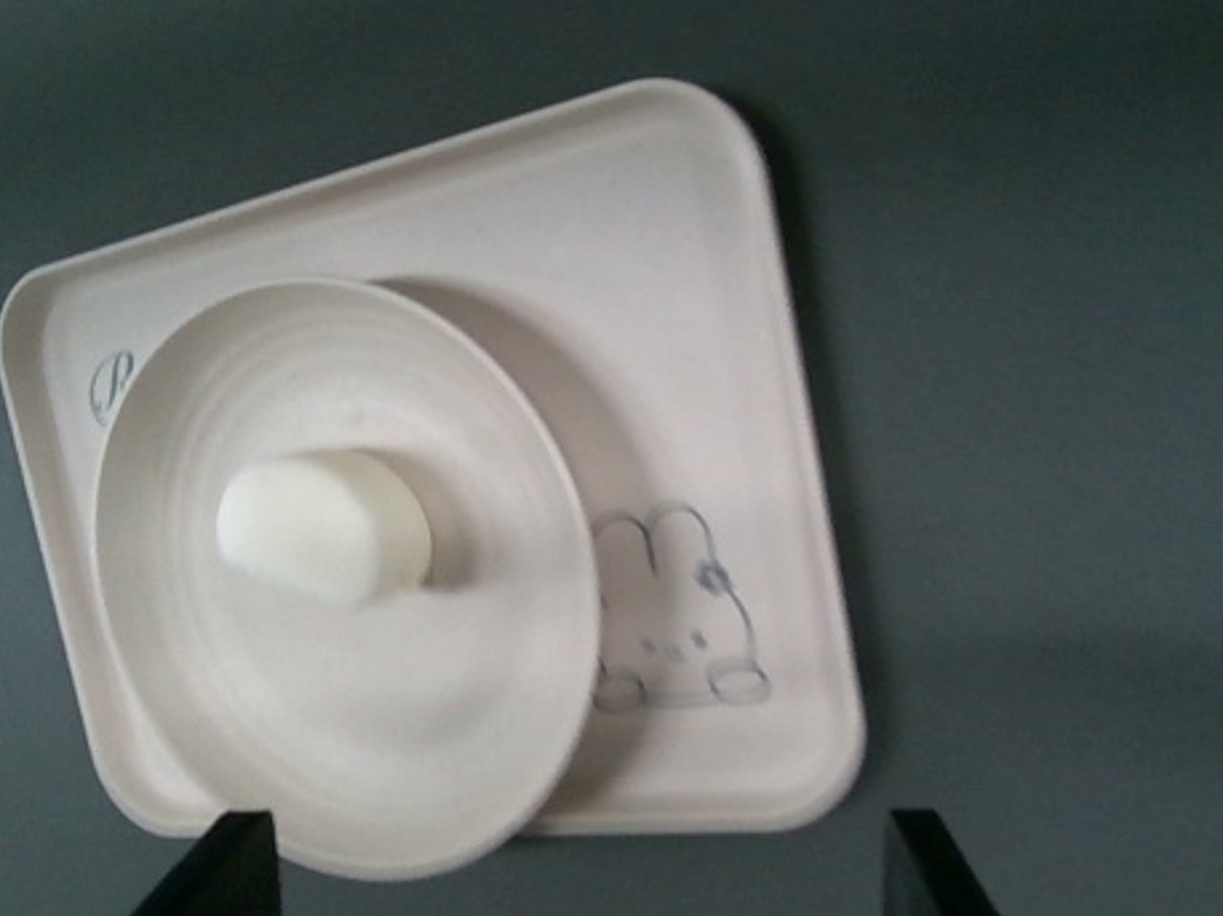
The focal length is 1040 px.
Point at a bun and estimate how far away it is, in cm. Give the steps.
Pixel: (321, 524)
Edge pixels: (217, 528), (431, 528)
Span in pixels = 431 - 217 = 214 px
Physical span: about 6.5 cm
Depth = focal length * physical span / span in pixels = 1040 * 6.5 / 214 = 31.6 cm
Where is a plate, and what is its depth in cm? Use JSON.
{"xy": [343, 693], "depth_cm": 36.3}
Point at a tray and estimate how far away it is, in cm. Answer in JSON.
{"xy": [676, 292], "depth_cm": 30.1}
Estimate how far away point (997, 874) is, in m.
0.297
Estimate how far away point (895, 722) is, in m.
0.300
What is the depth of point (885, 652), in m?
0.298
